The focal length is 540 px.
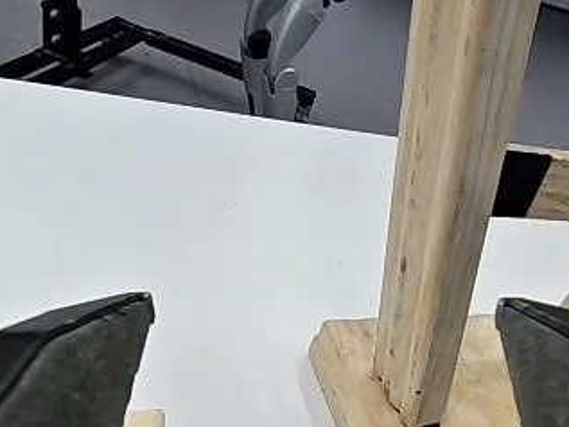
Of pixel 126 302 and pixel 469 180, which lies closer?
pixel 126 302

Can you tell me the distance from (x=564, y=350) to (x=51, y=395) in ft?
0.221

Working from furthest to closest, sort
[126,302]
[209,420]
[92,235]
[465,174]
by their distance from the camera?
[92,235]
[209,420]
[465,174]
[126,302]

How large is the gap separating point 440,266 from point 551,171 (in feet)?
0.178

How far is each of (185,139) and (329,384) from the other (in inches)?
9.56

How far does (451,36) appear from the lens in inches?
5.81

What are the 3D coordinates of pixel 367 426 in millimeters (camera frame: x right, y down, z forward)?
(34, 89, 215)

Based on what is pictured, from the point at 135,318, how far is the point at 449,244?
0.109 meters

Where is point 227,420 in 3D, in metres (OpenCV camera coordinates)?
(-0.026, 0.091, 0.233)

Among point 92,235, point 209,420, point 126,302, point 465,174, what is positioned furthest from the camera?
point 92,235

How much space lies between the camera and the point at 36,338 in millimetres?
71

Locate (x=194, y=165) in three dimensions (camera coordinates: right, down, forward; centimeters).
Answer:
(-6.2, -3.2, 39.8)

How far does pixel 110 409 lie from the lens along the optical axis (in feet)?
0.273

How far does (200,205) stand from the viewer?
361 millimetres

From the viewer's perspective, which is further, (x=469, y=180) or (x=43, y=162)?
(x=43, y=162)

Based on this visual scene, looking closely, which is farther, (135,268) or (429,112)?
(135,268)

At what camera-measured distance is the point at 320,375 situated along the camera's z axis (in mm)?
257

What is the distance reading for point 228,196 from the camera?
0.379 m

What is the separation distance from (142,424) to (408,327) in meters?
0.105

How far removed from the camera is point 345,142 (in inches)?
19.20

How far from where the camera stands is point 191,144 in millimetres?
419

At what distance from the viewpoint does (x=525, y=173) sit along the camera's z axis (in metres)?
0.181

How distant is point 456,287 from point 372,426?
75mm
